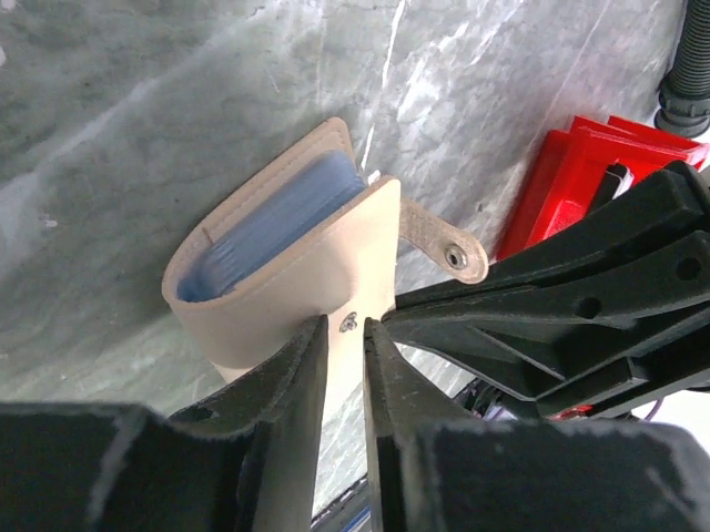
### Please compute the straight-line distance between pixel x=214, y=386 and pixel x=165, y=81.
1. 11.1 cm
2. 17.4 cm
1

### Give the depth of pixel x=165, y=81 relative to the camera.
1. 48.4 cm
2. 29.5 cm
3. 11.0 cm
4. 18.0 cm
3

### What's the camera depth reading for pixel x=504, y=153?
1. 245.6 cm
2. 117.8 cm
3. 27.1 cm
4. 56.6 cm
3

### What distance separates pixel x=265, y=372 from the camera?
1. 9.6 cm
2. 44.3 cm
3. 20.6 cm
1

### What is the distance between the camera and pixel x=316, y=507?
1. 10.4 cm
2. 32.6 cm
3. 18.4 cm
2

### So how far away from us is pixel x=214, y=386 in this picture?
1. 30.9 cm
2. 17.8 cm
2

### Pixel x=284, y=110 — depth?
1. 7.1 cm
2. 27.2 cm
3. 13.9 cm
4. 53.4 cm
3

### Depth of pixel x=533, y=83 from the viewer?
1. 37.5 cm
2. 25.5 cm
2

